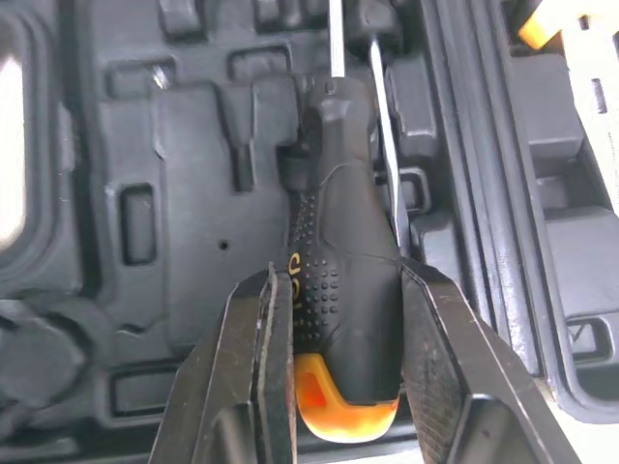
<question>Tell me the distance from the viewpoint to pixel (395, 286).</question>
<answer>~8.3 centimetres</answer>
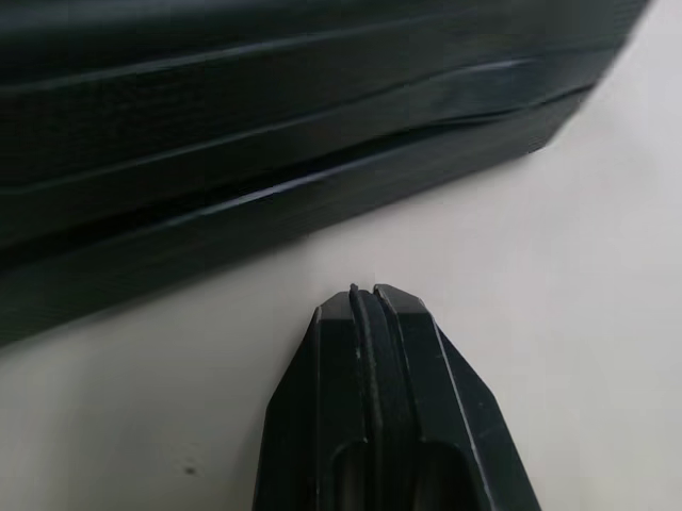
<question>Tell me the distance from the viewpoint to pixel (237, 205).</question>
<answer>~7.8 centimetres</answer>
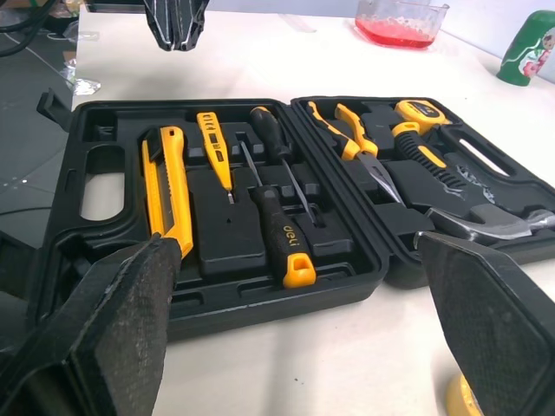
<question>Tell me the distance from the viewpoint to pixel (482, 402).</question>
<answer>~7.0 centimetres</answer>
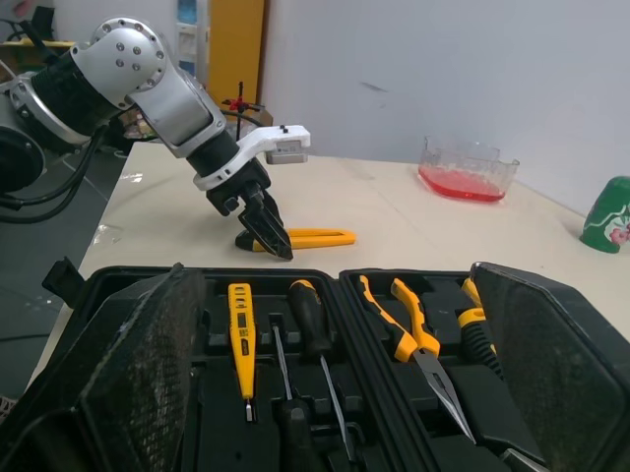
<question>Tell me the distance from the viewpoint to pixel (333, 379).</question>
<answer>~24.6 centimetres</answer>
